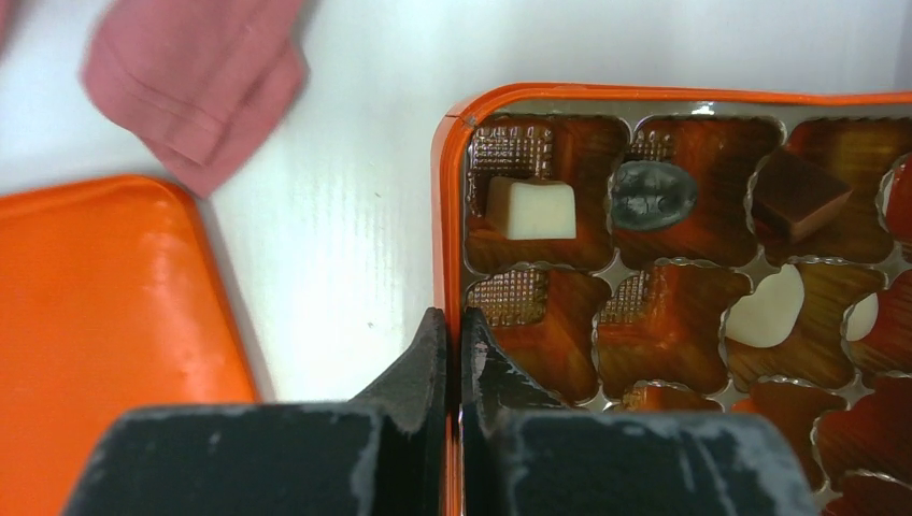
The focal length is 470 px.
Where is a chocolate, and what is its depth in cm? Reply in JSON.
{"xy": [799, 194], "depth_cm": 14.4}
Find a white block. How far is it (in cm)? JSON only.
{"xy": [530, 212], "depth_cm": 13.8}
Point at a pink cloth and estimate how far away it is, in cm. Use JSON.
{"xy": [195, 70], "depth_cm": 16.8}
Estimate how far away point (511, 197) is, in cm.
13.8
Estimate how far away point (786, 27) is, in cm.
19.6
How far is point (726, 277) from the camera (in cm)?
16.2
